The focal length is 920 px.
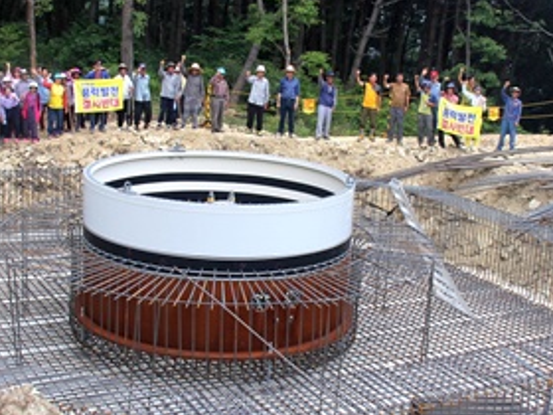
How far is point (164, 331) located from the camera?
1059 cm

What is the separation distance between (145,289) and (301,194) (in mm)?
3704

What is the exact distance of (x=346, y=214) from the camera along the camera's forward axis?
38.2 ft

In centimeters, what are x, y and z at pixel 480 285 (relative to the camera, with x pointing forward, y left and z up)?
(1357, -306, -117)

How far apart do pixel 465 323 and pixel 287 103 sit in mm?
9921

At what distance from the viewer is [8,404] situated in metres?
6.05

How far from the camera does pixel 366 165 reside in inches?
817

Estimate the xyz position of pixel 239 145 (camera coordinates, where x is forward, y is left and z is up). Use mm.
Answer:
(20641, 806, 1384)

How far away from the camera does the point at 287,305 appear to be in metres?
10.2

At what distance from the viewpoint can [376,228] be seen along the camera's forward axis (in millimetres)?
13930

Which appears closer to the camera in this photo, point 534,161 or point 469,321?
point 469,321

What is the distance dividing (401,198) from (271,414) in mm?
6991

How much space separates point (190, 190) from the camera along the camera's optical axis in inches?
537

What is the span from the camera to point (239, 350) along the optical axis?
10586mm

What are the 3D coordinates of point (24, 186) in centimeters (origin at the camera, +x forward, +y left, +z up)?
(1678, 450, 37)

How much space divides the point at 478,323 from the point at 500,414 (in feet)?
10.6

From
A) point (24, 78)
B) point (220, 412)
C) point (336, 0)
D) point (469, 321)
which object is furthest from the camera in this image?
point (336, 0)

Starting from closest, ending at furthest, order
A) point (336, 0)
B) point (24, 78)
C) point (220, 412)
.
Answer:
point (220, 412), point (24, 78), point (336, 0)

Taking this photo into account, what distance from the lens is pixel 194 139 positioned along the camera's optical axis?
20.5m

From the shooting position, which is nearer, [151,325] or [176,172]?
[151,325]

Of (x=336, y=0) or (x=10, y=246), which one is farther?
(x=336, y=0)

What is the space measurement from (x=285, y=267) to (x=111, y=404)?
9.07 feet

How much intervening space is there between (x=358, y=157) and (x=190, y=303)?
465 inches
